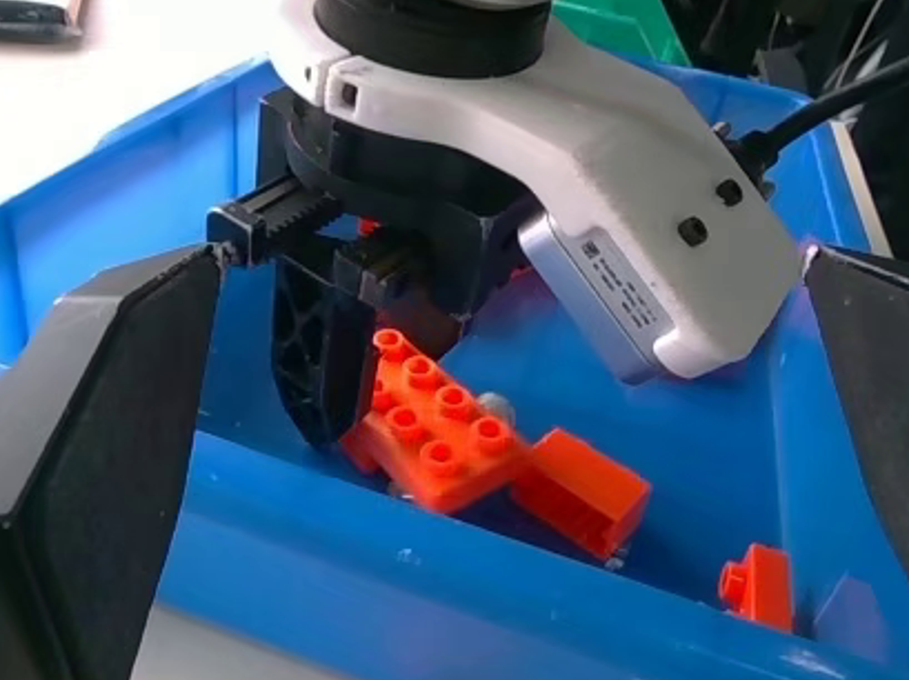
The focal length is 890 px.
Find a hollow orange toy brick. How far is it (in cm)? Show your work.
Pixel: (447, 452)
Edges: (387, 474), (461, 388)
Span in the image = sqrt((461 - 387)**2 + (474 - 388)**2) = 113 px
Physical span ~ 2.9 cm
Distance = focal length * physical span / span in the image = 890 * 2.9 / 113 = 22.8 cm
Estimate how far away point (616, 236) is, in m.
0.14
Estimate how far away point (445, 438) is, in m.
0.22
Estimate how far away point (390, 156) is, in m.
0.16
